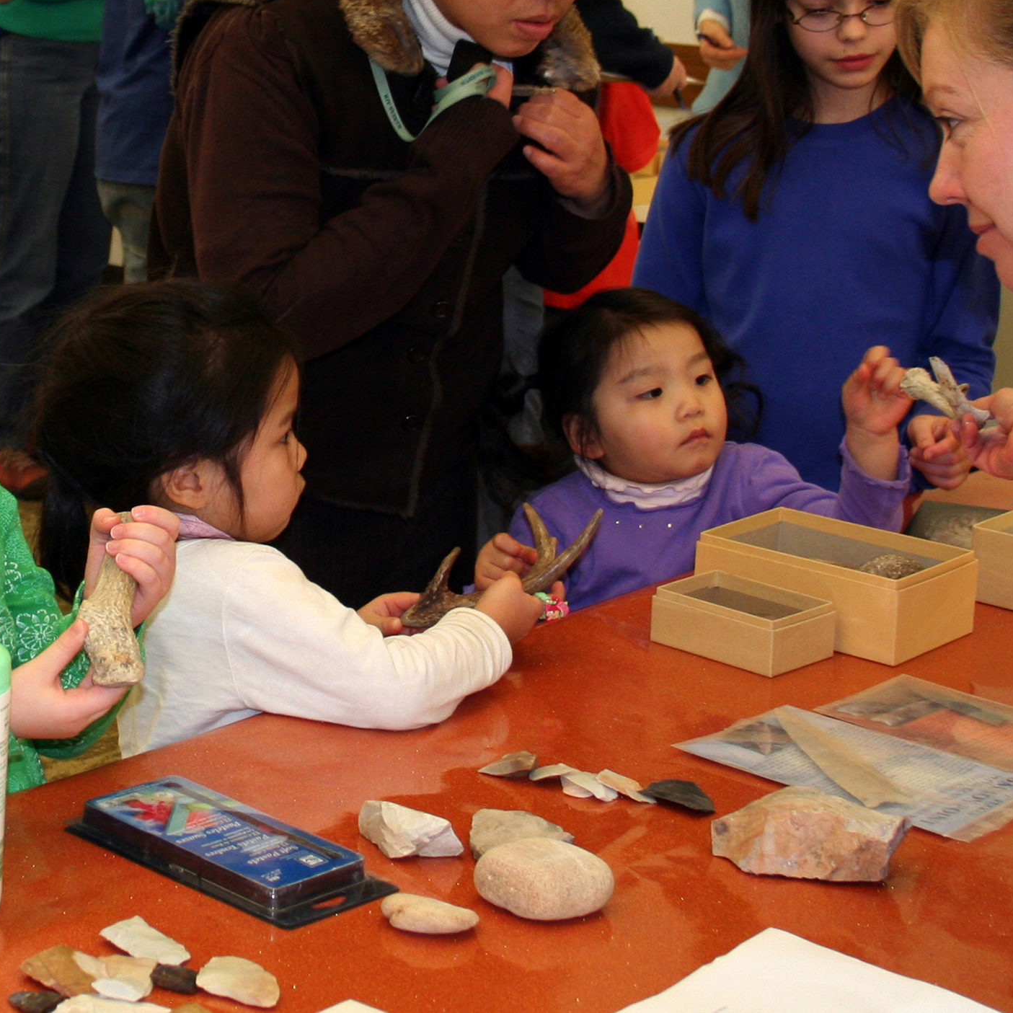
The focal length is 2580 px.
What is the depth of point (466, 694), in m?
2.109
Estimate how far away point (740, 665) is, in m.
2.223
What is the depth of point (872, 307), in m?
2.906
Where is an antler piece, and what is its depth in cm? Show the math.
Position in the image: (112, 626)
Edges: (113, 683), (123, 513)
Apparent span = √((123 − 113)² + (683 − 513)²) = 170 px
Real span ≈ 12.1 cm
Depth = focal length × real span ÷ apparent span = 2580 × 12.1 ÷ 170 = 183.6 cm
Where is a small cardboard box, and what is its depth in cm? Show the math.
Position in the image: (847, 590)
Edges: (707, 531), (972, 618)
Apparent span = √((972 − 707)² + (618 − 531)²) = 279 px
Real span ≈ 25.0 cm
Depth = focal length × real span ÷ apparent span = 2580 × 25.0 ÷ 279 = 231.2 cm
